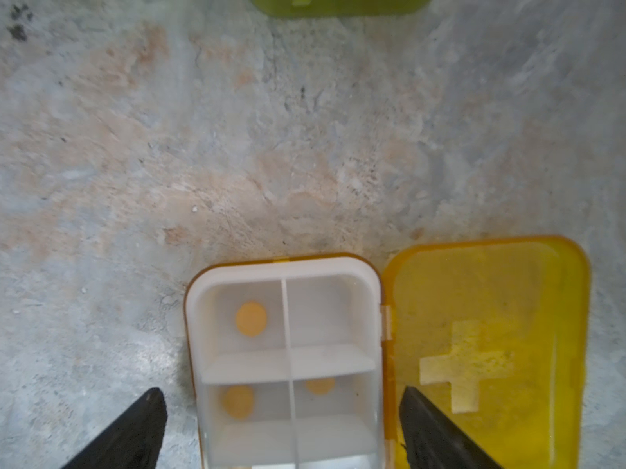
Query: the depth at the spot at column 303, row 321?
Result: 10.6 cm
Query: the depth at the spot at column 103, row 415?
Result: 9.5 cm
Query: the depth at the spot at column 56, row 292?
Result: 9.0 cm
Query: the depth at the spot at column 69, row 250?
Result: 9.0 cm
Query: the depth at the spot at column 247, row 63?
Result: 9.7 cm
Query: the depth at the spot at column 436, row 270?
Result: 11.2 cm
